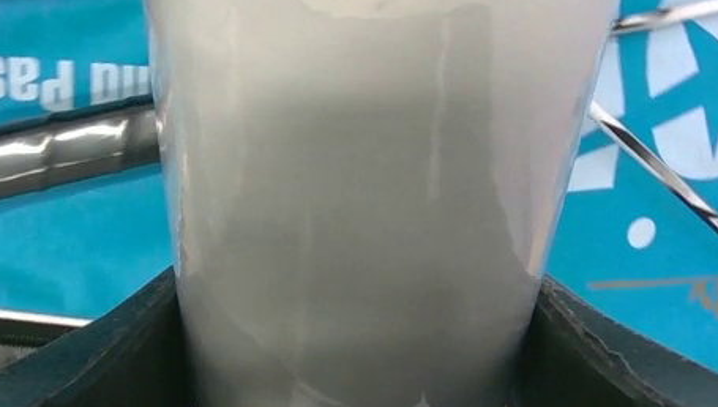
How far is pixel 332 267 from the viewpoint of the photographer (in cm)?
8.8

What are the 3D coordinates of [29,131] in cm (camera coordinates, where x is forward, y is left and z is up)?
(22.3, 10.8, 2.4)

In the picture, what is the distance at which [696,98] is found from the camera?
0.326 metres

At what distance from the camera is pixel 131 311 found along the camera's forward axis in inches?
4.34

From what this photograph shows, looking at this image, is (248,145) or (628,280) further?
(628,280)

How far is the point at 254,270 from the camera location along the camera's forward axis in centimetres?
9.2

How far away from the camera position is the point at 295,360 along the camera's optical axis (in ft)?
0.321

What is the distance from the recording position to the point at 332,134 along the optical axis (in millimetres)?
79

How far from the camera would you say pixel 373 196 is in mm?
83

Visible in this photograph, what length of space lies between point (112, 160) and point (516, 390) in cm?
16.1

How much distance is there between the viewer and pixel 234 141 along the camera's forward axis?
0.273 ft

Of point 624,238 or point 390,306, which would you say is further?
point 624,238

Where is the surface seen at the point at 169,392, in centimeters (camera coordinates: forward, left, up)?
(11.5, 3.2, -3.2)

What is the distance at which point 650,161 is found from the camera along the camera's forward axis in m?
0.293

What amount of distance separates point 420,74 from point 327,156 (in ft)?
0.048

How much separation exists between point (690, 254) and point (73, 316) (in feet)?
0.957

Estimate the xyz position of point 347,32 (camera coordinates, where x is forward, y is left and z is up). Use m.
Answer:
(0.072, 0.001, 0.018)

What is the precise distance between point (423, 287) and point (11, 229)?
0.204 metres

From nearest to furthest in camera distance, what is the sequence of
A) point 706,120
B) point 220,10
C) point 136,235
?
point 220,10 → point 136,235 → point 706,120

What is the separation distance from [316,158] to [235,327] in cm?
3.3

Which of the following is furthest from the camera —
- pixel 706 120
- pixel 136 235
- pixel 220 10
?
pixel 706 120

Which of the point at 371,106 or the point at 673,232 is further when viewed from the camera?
the point at 673,232

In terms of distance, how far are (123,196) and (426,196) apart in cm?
19.6
